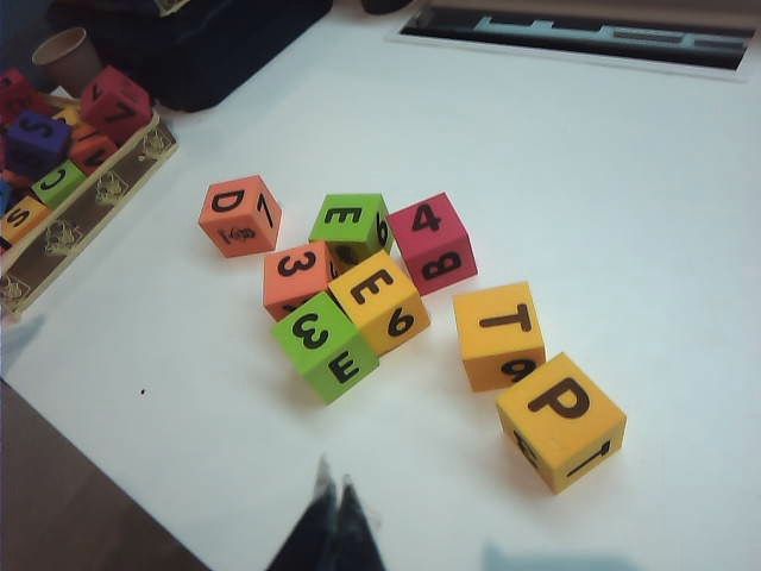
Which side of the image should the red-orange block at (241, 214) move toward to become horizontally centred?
right
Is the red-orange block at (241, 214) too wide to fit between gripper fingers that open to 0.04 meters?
yes
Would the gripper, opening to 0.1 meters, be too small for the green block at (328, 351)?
no
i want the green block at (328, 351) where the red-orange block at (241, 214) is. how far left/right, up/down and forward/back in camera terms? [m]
left by 0.087 meters, up by 0.106 meters and forward by 0.106 meters
